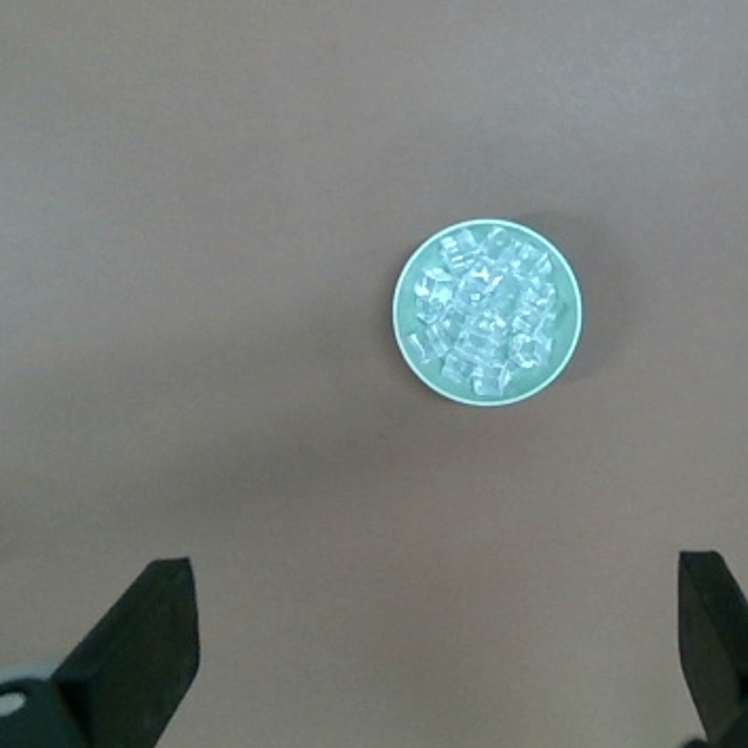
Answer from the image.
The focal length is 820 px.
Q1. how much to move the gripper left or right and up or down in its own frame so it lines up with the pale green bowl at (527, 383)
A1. right by 1.6 inches, down by 2.8 inches

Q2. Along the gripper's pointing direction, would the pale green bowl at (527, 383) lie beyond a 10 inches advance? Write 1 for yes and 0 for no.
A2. 1

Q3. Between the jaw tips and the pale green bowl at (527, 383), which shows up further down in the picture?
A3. the jaw tips

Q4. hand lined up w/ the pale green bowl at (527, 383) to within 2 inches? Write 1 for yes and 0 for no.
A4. 0

